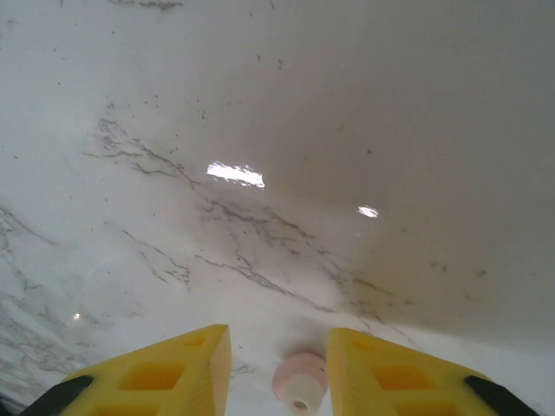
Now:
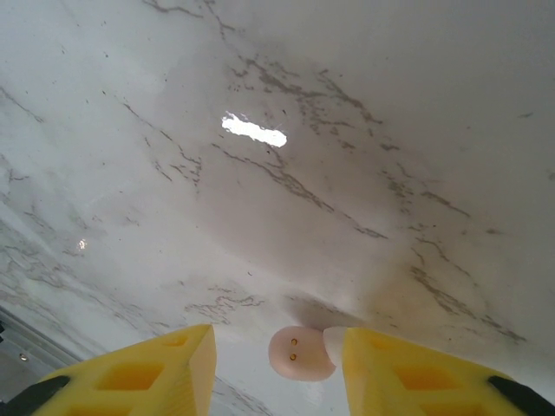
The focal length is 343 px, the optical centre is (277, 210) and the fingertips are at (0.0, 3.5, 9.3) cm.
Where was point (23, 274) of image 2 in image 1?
[37, 366]
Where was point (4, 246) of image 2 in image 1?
[18, 343]
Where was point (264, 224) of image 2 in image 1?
[245, 309]
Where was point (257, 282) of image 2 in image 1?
[248, 353]
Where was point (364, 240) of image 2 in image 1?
[322, 315]
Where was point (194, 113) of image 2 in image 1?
[178, 235]
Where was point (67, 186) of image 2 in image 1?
[77, 290]
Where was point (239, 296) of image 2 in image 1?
[236, 366]
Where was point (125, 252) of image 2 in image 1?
[132, 339]
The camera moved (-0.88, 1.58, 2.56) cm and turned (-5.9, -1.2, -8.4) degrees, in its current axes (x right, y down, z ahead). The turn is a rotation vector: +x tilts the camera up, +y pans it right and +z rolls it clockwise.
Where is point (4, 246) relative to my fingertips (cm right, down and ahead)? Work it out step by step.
Same point in image 1: (18, 343)
Lens distortion: small
Corrected for the turn = (18, 343) rotated by (5.9, 1.2, 8.4) degrees = (23, 266)
Disparity in y = 266 − 246 = 20 px
Pixels from centre = 266 − 210 = 56 px
Depth = (focal length × move down − pixels from centre × move ahead) ÷ disparity = (343 × 1.58 − 56 × 2.56) ÷ 20 = (541.94 − 143.36) ÷ 20 = 398.58 ÷ 20 = 19.9 cm
Right of the camera ≈ -16.0 cm
Down from the camera ≈ 2.1 cm
From the fingertips = (right, down, depth) − fingertips = (-16.0, 2.1, 19.9) − (0.0, 3.5, 9.3) = (-16.0, -1.4, 10.6) cm
Between the fingers? no
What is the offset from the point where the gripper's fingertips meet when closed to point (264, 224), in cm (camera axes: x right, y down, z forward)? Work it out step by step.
Same point in image 1: (245, 309)
Lens distortion: small
Corrected for the turn = (245, 309) rotated by (5.9, 1.2, 8.4) degrees = (242, 267)
Disparity in y = 267 − 224 = 43 px
Pixels from centre = 267 − 210 = 57 px
Depth = (focal length × move down − pixels from centre × move ahead) ÷ disparity = (343 × 1.58 − 57 × 2.56) ÷ 43 = (541.94 − 145.92) ÷ 43 = 396.02 ÷ 43 = 9.2 cm
Right of the camera = (x − centre x) × depth ÷ focal length = (264 − 277) × 9.2 ÷ 343 = -0.3 cm
Down from the camera = (y − centre y) × depth ÷ focal length = (224 − 210) × 9.2 ÷ 343 = 0.4 cm
From the fingertips = (right, down, depth) − fingertips = (-0.3, 0.4, 9.2) − (0.0, 3.5, 9.3) = (-0.3, -3.1, -0.1) cm
Between the fingers? no
